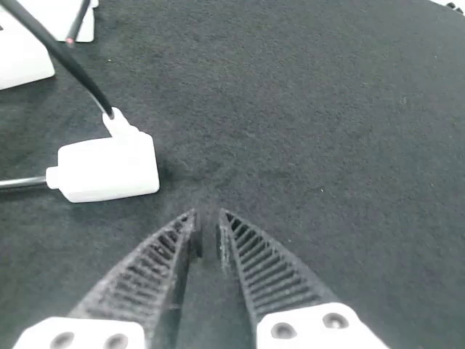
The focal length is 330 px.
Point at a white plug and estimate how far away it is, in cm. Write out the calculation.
Pixel: (115, 166)
Opposite edges: (57, 162), (153, 147)
Apparent span = sqrt((153 - 57)**2 + (162 - 147)**2) = 97 px
Physical span ~ 4.7 cm
Depth = focal length * physical span / apparent span = 330 * 4.7 / 97 = 16.0 cm
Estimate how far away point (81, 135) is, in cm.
19.6
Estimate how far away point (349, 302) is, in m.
0.180
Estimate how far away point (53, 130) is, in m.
0.195
